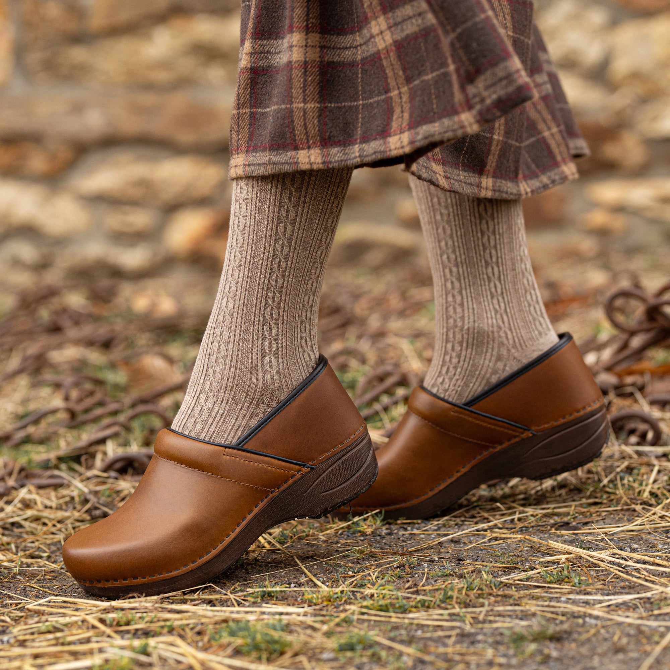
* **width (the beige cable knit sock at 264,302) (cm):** 8
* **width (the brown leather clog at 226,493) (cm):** 10
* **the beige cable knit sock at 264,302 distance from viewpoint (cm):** 83
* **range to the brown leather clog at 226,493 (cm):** 80
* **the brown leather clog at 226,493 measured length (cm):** 24
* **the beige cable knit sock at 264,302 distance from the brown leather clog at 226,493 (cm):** 15
